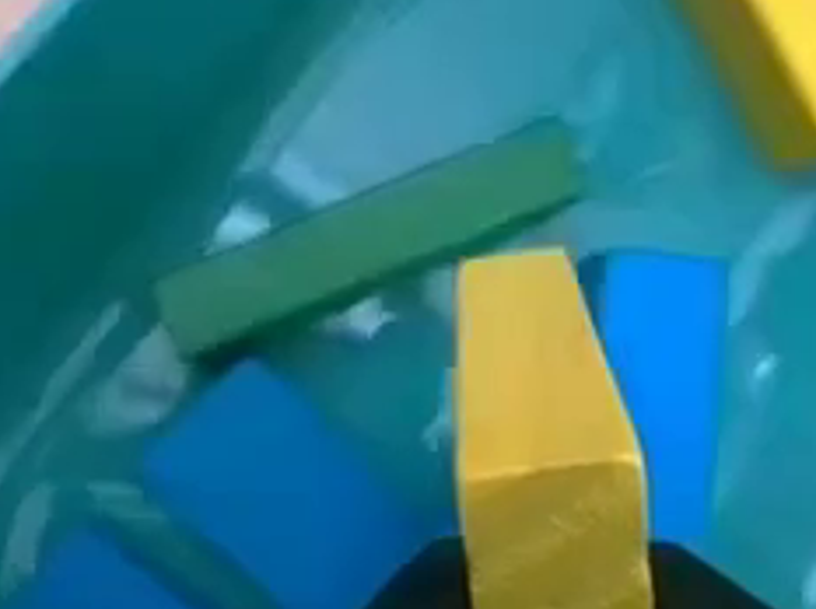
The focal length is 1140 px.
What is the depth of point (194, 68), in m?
0.18
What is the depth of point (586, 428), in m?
0.09
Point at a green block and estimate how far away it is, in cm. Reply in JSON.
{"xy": [365, 239], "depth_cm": 19.4}
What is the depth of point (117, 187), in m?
0.18
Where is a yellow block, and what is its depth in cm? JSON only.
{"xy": [551, 509], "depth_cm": 8.6}
